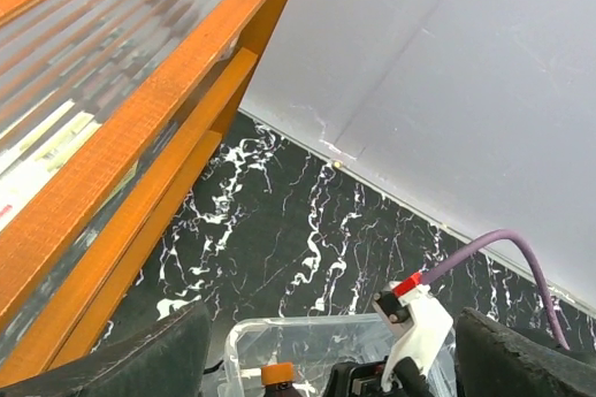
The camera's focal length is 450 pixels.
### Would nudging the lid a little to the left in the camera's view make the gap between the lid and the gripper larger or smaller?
larger

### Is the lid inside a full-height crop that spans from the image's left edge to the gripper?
yes

